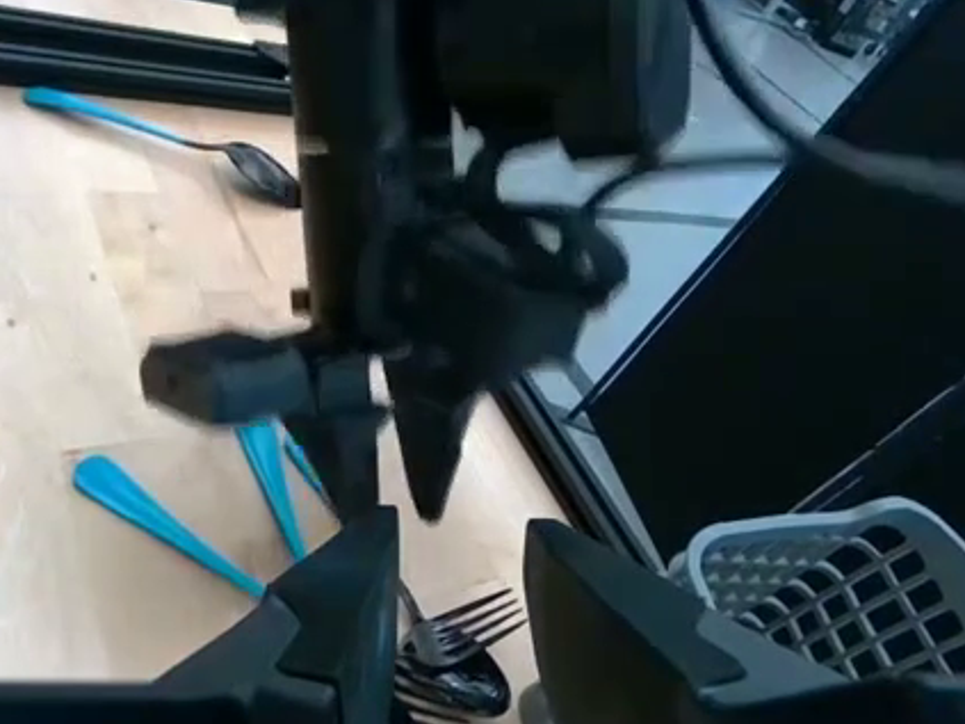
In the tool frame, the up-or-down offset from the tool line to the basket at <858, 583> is 101 millimeters down.
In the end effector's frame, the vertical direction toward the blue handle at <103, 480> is down.
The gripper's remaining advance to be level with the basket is 135 millimeters.
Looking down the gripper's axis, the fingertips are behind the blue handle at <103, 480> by 199 millimeters.
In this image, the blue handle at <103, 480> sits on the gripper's left.
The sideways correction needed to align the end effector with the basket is 158 millimeters to the right.
